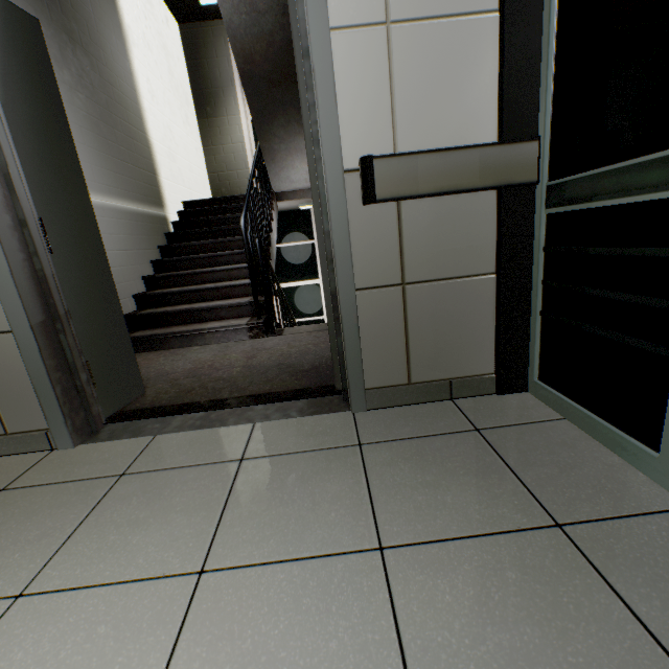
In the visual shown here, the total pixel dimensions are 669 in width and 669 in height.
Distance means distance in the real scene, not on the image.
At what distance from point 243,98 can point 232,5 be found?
4.23 m

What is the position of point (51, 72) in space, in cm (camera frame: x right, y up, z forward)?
(-148, 137, 175)

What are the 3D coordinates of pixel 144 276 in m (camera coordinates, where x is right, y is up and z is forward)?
(-2.25, 0.69, 3.97)

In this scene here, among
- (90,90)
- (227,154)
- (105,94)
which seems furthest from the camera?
(227,154)

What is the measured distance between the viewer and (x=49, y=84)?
173 centimetres

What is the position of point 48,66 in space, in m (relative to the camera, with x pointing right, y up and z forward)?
(-1.48, 1.39, 1.73)

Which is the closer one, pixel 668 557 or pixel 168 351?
pixel 668 557

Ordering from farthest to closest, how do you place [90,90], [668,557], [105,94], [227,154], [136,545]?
[227,154]
[105,94]
[90,90]
[136,545]
[668,557]

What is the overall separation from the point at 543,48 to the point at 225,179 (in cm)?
688

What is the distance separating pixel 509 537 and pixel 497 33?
1.78 metres

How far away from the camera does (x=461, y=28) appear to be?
1297 mm

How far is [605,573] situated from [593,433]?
0.61 metres

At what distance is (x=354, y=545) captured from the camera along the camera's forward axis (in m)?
0.95

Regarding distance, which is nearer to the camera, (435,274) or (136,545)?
(136,545)

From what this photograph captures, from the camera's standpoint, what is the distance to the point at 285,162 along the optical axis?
16.0ft

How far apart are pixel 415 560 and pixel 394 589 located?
0.32ft

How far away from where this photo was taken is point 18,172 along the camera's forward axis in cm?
149

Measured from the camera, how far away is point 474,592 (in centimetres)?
79

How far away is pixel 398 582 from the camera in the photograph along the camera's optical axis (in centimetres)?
83

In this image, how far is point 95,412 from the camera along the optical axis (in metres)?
1.79

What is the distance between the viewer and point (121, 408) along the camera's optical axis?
2.04 m

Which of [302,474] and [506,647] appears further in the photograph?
[302,474]

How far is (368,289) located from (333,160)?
0.56m
